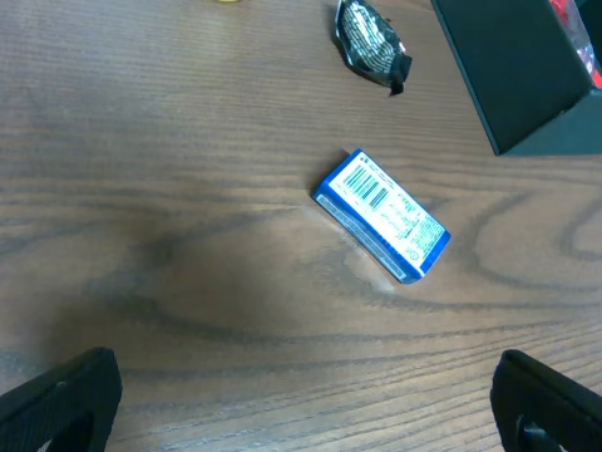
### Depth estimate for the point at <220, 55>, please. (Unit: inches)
Approx. 10.2 inches

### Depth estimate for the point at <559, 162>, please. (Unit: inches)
Approx. 13.2 inches

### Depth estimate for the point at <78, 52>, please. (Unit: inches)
Approx. 9.0 inches

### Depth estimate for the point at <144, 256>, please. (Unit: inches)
Approx. 7.8 inches

